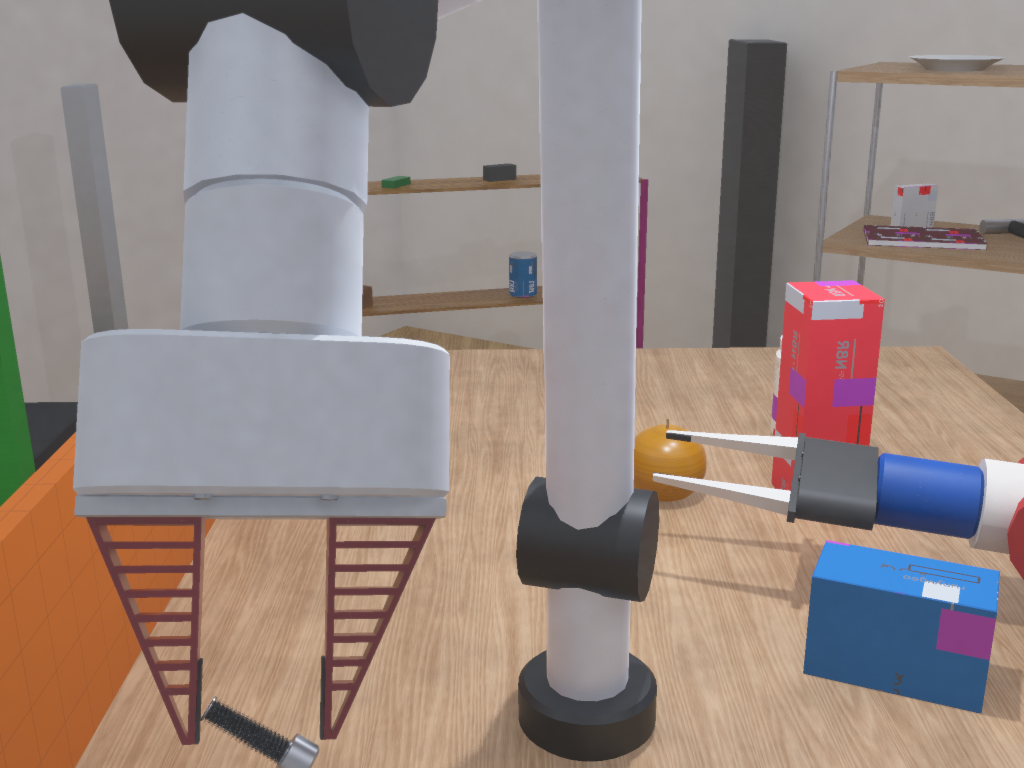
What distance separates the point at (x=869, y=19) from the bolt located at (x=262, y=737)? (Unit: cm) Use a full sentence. The direct distance between the point at (x=869, y=19) and the bolt located at (x=262, y=737) works out to 361.6 centimetres.
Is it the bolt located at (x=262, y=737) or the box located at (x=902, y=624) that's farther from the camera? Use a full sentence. From the camera's viewpoint, the farther of the bolt located at (x=262, y=737) and the box located at (x=902, y=624) is the box.
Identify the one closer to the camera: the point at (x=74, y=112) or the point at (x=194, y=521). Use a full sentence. Of the point at (x=194, y=521) and the point at (x=74, y=112), the one nearer the lens is the point at (x=194, y=521).
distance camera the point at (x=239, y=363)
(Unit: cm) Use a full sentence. From the viewpoint of this photo, the point at (x=239, y=363) is 30.3 centimetres away.
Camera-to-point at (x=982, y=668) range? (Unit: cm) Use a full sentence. The range from the camera to the point at (x=982, y=668) is 75.2 centimetres.
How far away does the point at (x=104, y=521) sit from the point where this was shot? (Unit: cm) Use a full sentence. The camera sees the point at (x=104, y=521) at a depth of 30.4 centimetres.
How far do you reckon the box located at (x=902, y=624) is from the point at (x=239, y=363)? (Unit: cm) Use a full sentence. A string stretched from the box located at (x=902, y=624) to the point at (x=239, y=363) would measure 60.2 centimetres.
